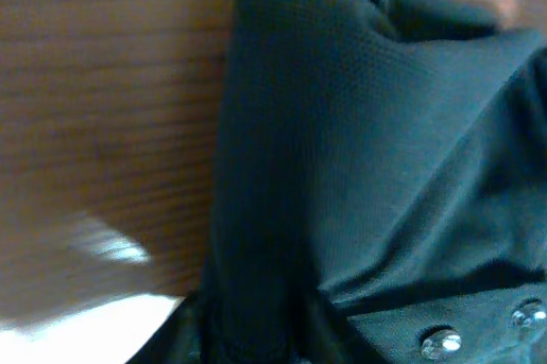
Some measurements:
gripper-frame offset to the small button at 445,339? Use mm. Right by 73 mm / down by 37 mm / forward by 20 mm.
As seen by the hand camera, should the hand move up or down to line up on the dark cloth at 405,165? Up.
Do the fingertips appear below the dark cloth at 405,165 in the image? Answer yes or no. Yes.
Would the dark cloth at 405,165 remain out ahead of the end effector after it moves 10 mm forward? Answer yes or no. Yes.
